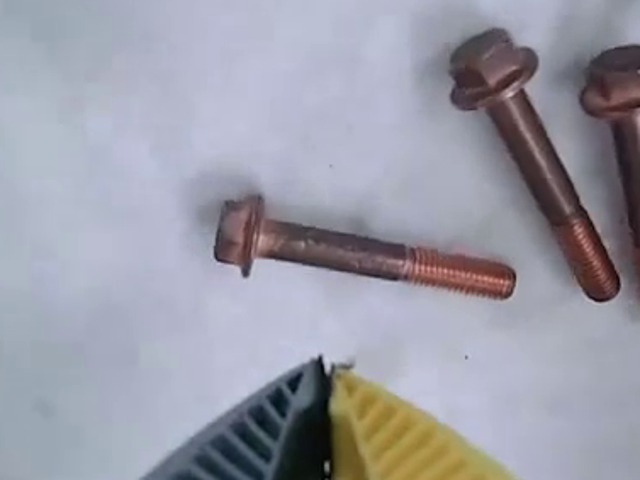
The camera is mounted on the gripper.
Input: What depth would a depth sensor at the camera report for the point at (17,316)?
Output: Roughly 21.3 centimeters
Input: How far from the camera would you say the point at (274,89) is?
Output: Roughly 18.0 centimeters
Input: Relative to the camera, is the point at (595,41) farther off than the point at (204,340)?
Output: No
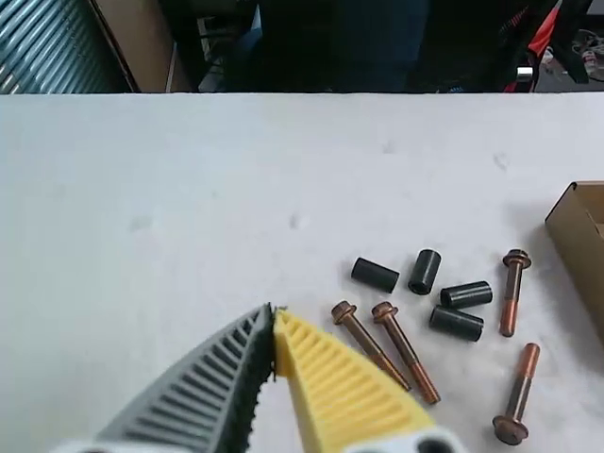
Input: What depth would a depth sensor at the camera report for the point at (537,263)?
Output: Roughly 35.1 centimeters
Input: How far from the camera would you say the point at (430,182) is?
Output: Roughly 41.3 centimeters
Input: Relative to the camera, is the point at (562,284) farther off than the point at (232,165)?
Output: No
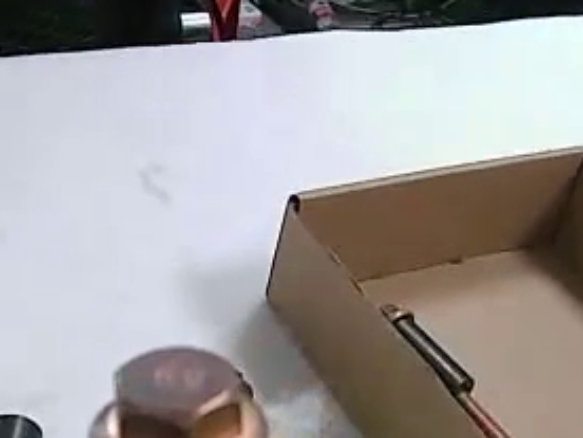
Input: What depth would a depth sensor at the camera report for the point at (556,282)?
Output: Roughly 42.3 centimeters
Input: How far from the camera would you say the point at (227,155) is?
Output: Roughly 45.2 centimeters
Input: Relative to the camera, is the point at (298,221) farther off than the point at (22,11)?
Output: No
